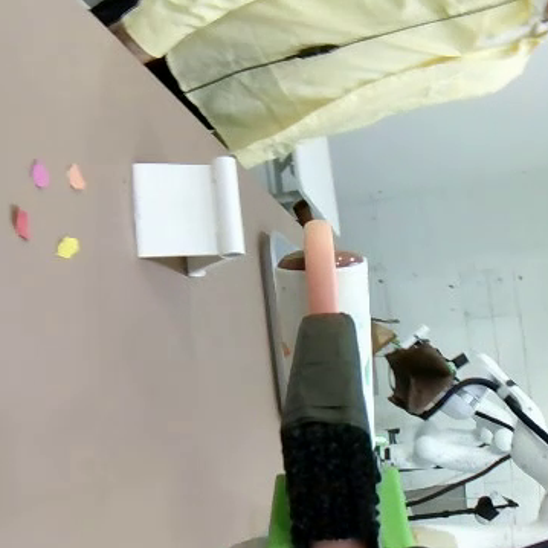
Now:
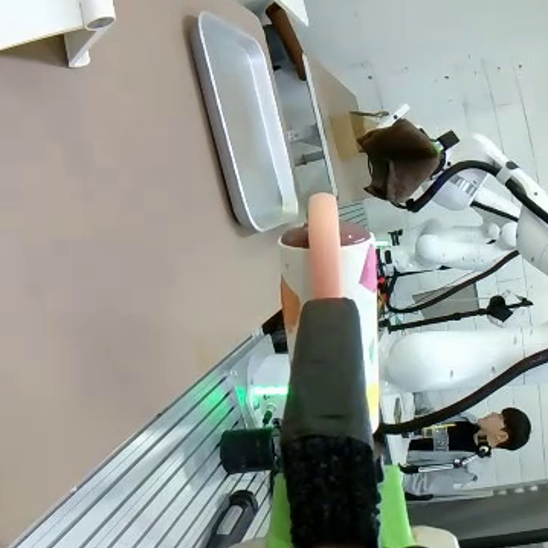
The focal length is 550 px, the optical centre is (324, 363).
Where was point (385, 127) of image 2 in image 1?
[409, 347]
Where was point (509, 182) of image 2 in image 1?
[507, 398]
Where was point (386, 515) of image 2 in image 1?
on the gripper
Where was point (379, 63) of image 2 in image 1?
[391, 267]
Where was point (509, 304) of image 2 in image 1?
[495, 505]
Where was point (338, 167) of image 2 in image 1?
hidden
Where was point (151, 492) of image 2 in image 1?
out of view
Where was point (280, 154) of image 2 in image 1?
hidden
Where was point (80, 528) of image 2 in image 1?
out of view
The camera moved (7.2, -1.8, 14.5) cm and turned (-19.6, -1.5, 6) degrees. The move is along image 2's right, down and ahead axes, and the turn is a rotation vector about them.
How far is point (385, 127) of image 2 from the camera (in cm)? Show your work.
In image 1: (409, 347)
Lens distortion: too large to triangulate
Depth by eye ~ 84.4 cm
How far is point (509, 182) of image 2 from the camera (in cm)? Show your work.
In image 1: (507, 398)
Lens distortion: too large to triangulate
Depth by eye ~ 106.2 cm
